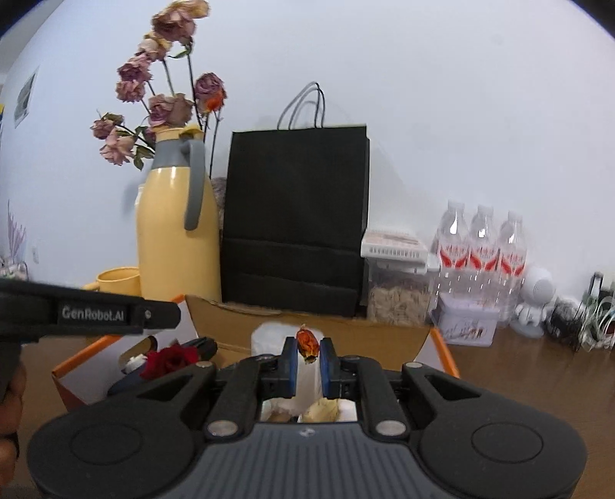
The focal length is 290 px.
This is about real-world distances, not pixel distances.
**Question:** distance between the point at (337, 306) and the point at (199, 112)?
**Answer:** Roughly 40.5 cm in a straight line.

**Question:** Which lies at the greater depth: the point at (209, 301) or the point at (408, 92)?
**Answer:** The point at (408, 92) is deeper.

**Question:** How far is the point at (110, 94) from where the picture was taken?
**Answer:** The camera is 63.5 cm from the point at (110, 94).

